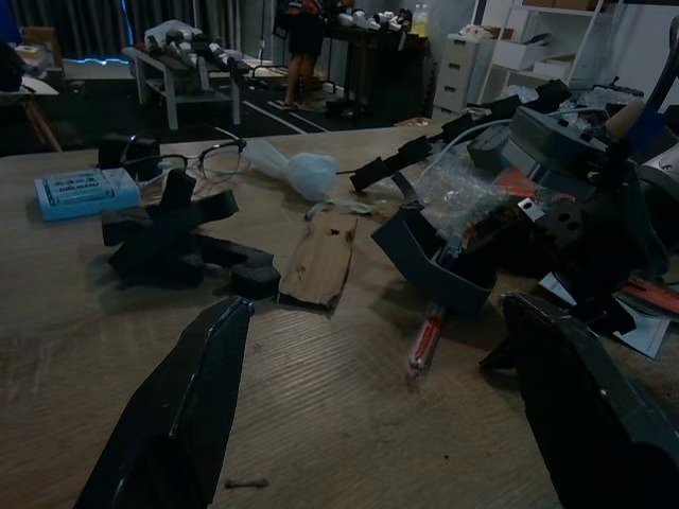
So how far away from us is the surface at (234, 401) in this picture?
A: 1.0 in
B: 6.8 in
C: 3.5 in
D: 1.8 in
C
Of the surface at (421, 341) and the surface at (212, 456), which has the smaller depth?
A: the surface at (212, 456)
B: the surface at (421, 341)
A
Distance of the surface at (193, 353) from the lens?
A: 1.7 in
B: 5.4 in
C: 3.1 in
C
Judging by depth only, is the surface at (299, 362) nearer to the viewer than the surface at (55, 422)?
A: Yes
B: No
B
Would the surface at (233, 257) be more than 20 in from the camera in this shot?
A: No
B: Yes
A
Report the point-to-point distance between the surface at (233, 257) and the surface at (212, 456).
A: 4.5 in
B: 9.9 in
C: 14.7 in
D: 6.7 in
B
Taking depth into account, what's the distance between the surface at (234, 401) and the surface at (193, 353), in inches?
0.7 in
